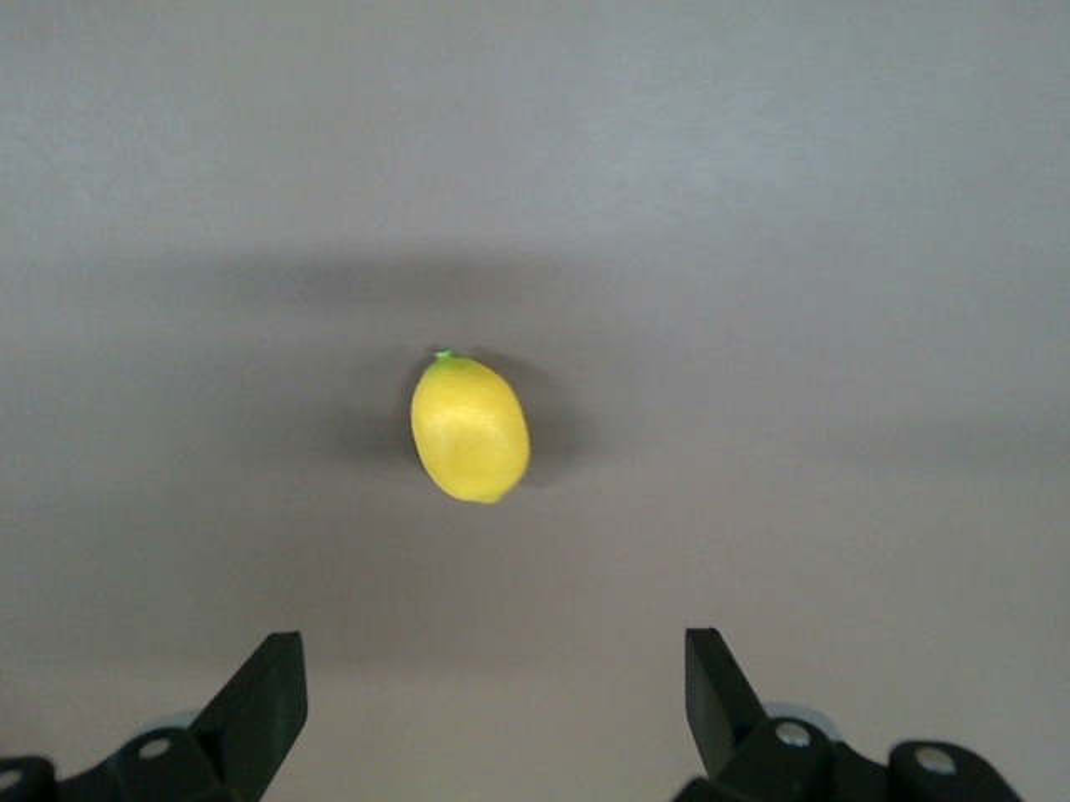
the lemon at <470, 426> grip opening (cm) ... 8.0
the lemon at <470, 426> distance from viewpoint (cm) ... 35.1
